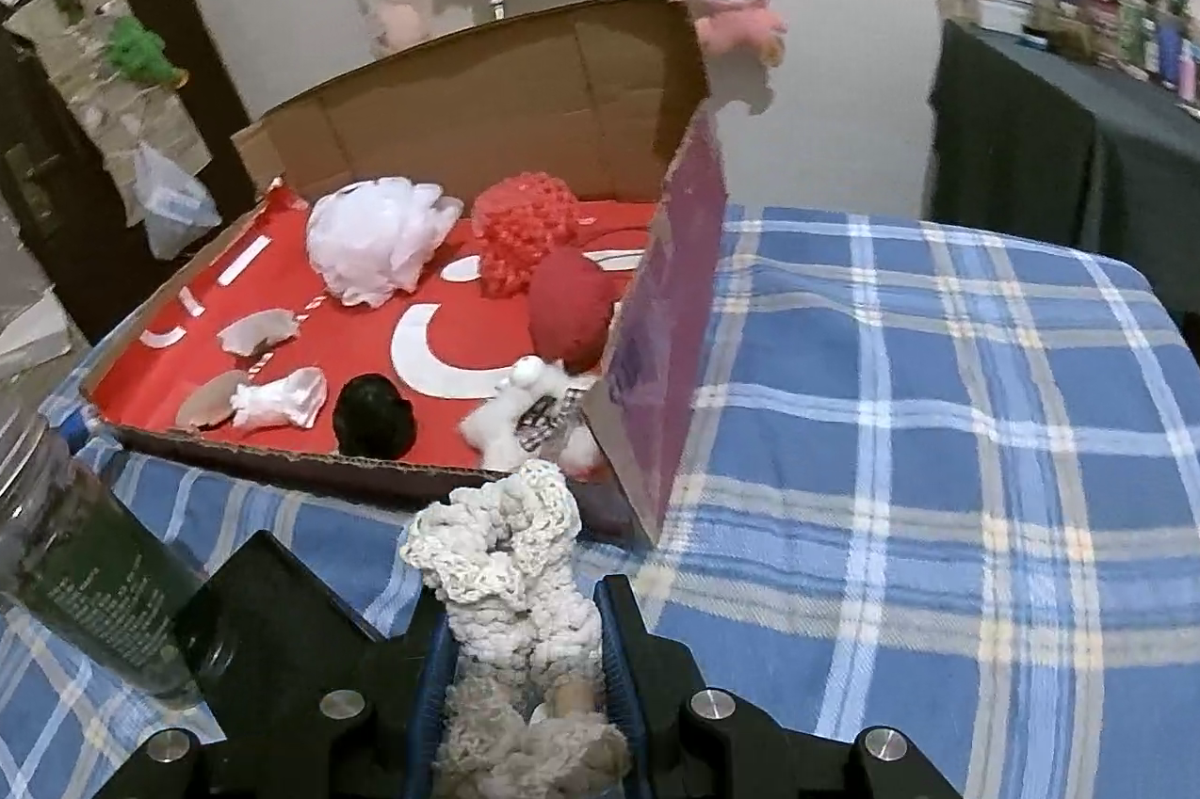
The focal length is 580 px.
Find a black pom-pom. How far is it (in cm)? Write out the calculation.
Position in the image: (372, 416)
Endpoints: (332, 416), (413, 416)
Size in the image = 413 - 332 = 81 px
Actual size ~ 3.4 cm
Depth = focal length * actual size / size in the image = 580 * 3.4 / 81 = 24.3 cm
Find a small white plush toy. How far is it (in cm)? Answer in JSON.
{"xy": [524, 577], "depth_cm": 10.4}
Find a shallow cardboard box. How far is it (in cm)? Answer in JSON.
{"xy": [591, 93], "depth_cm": 30.9}
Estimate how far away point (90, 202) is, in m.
1.073
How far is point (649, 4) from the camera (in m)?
0.250
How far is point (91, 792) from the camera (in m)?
0.163
